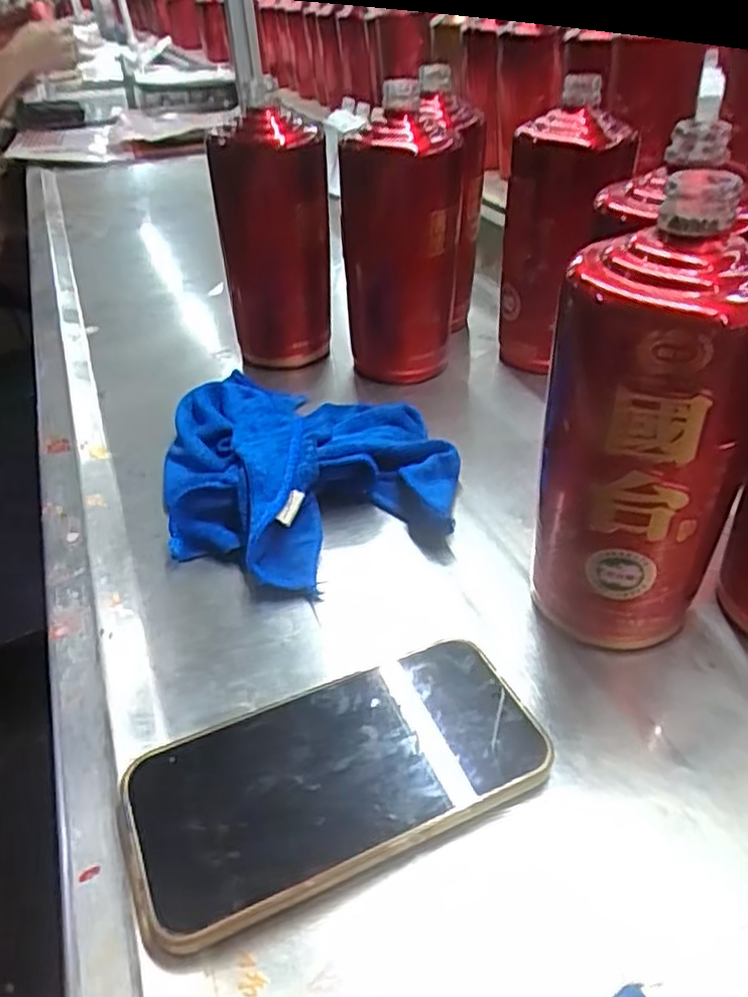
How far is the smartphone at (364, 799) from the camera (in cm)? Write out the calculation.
Edges: (129, 878), (518, 698)
Physical size across the line of sight ≈ 16.9 cm
Size in pixels = sqrt((518 - 129)^2 + (878 - 698)^2) = 429 px
Focal length ≈ 720 px
Distance from the camera = focal length * physical size / size in pixels = 720 * 16.9 / 429 = 28.4 cm
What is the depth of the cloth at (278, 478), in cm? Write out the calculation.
Edges: (162, 484), (458, 484)
Physical size across the line of sight ≈ 18.8 cm
Size in pixels = 458 - 162 = 296 px
Distance from the camera = focal length * physical size / size in pixels = 720 * 18.8 / 296 = 45.7 cm
